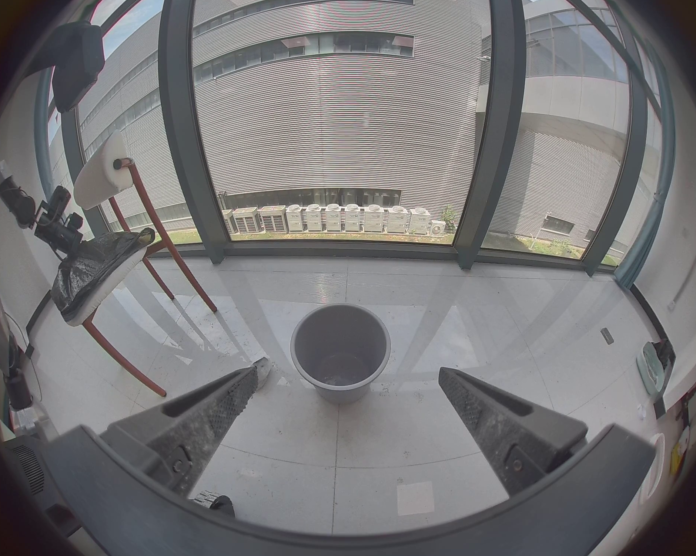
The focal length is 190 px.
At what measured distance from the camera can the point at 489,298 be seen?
2.640 feet

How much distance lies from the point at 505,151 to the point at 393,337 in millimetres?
915

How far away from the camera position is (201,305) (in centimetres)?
77.5

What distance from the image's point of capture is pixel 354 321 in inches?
20.91

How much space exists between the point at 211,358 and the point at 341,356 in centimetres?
49.4

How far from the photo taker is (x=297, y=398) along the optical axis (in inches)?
20.43

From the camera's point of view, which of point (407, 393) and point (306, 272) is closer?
point (407, 393)

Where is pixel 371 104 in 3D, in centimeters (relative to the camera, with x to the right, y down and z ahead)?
(9.9, -73.1, 63.3)

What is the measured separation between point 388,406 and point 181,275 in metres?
1.269

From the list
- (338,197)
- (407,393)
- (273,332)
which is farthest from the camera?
(338,197)

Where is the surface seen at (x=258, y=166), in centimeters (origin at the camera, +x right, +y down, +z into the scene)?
(-43.8, -54.8, 80.9)

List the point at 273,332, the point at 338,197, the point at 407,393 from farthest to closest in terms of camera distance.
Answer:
the point at 338,197
the point at 273,332
the point at 407,393

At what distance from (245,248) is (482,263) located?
1.406m

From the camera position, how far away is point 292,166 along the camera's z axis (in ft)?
2.673

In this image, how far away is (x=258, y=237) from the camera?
1.062 m

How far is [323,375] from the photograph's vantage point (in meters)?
0.577

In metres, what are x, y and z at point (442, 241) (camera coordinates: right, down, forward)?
(0.558, -0.215, 1.047)

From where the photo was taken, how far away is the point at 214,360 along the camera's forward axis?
1.922 ft

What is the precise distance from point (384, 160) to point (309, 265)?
0.632 metres

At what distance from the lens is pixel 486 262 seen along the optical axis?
101.2 cm

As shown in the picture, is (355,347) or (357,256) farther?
(357,256)

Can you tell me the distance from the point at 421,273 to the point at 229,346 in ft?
3.024

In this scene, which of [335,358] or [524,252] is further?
[524,252]
